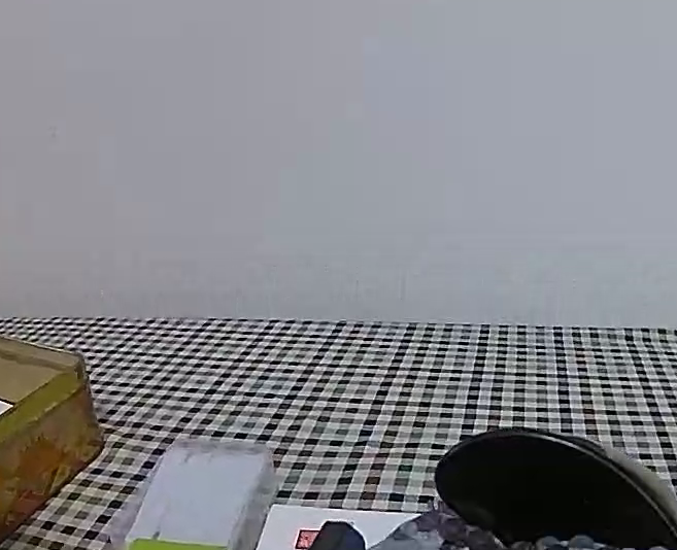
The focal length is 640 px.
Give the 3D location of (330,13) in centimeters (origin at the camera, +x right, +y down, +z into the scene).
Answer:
(-1.6, -19.0, 44.1)

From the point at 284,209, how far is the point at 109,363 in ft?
0.567

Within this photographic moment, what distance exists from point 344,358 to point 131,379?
14.8 cm

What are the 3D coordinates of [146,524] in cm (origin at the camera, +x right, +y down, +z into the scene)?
(-8.0, 9.2, 23.1)

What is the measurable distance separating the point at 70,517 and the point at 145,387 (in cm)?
13.7

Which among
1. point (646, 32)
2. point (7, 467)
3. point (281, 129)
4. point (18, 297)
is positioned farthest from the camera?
point (18, 297)

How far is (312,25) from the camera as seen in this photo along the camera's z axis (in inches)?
17.58

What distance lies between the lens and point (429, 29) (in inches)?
16.95

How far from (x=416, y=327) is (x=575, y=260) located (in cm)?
13.0

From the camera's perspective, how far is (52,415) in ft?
0.967

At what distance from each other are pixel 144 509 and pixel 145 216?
0.318m

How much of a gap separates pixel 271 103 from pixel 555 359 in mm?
280

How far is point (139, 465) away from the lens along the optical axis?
31.2 centimetres

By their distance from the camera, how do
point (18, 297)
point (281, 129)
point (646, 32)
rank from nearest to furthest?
point (646, 32)
point (281, 129)
point (18, 297)

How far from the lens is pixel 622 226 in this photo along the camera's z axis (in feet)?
1.443

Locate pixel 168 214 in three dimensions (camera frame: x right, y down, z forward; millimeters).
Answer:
(-141, -51, 510)

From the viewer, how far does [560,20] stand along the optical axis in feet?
1.341

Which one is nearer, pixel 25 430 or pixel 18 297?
pixel 25 430

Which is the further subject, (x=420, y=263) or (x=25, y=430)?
(x=420, y=263)

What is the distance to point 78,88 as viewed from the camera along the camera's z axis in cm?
49.7

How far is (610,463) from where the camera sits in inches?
3.36

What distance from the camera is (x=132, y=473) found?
0.999 ft

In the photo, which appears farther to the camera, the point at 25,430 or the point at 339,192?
the point at 339,192
